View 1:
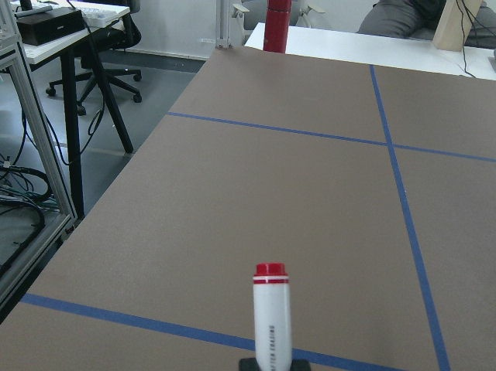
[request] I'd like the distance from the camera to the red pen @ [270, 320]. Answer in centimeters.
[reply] The camera is 15.1 centimeters from the red pen @ [270, 320].
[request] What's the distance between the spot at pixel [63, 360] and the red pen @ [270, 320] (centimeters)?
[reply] About 25.2 centimeters, straight-line.
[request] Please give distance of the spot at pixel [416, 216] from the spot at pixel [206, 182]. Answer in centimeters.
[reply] Estimated: 29.2 centimeters.
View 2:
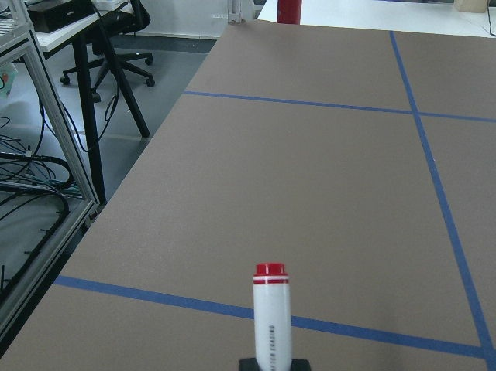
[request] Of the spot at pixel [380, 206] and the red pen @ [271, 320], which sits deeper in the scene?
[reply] The more distant is the spot at pixel [380, 206].
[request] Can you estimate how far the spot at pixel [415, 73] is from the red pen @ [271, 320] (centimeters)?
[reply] Approximately 69.6 centimeters.
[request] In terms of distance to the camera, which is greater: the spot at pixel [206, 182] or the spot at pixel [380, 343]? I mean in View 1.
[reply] The spot at pixel [206, 182] is the farther one.
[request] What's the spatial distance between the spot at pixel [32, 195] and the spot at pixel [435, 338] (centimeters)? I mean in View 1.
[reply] My estimate is 160.4 centimeters.
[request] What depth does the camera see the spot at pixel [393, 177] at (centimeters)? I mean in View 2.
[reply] I'd say 47.6 centimeters.
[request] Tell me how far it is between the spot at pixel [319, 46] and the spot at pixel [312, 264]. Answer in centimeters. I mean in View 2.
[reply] Around 59.2 centimeters.
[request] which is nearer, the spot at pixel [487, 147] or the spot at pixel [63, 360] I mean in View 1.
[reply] The spot at pixel [63, 360] is closest.
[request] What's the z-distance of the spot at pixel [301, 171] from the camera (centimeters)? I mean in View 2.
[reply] 48.5 centimeters, roughly.
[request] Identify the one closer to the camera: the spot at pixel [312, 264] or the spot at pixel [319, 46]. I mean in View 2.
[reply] the spot at pixel [312, 264]
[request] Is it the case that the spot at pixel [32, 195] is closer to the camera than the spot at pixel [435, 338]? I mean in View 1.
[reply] nope
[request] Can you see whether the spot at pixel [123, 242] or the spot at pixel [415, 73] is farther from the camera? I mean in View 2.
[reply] I think the spot at pixel [415, 73].
